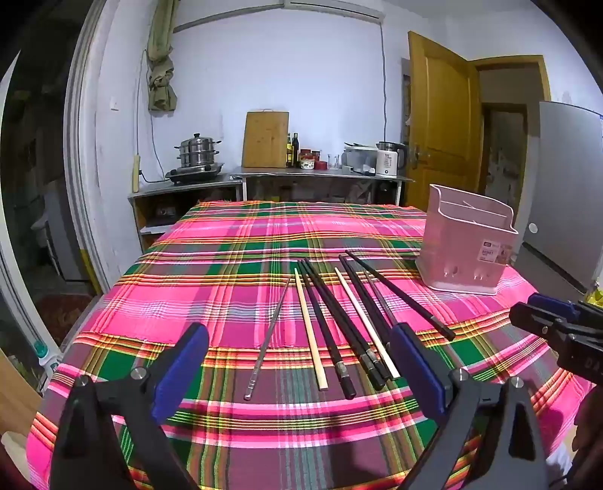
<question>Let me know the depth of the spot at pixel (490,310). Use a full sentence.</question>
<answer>The z-distance from the camera to the spot at pixel (490,310) is 9.4 inches.</answer>
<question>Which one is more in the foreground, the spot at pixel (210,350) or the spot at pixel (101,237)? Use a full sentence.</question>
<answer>When the spot at pixel (210,350) and the spot at pixel (101,237) are compared by distance to the camera, the closer is the spot at pixel (210,350).</answer>
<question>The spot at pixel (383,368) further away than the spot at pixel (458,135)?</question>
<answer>No</answer>
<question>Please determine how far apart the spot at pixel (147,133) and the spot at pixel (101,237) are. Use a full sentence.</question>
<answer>A straight line from the spot at pixel (147,133) to the spot at pixel (101,237) would be 30.9 inches long.</answer>
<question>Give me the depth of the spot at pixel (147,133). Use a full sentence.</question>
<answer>The distance between the camera and the spot at pixel (147,133) comes out to 46.3 inches.</answer>
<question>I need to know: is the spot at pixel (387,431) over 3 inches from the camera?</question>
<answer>Yes</answer>
